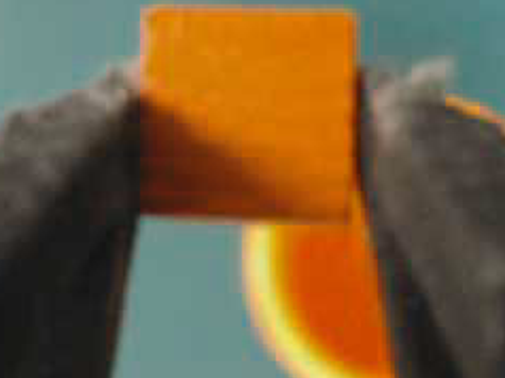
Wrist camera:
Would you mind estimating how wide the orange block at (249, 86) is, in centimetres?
About 2 centimetres.
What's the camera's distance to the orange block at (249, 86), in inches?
It's 6 inches away.
